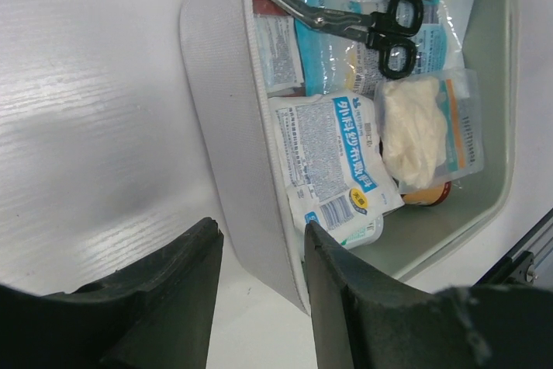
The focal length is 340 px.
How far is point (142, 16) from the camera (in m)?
0.198
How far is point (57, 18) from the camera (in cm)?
17.6
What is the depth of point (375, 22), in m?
0.247
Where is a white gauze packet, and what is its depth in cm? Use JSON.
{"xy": [341, 190], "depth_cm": 22.6}
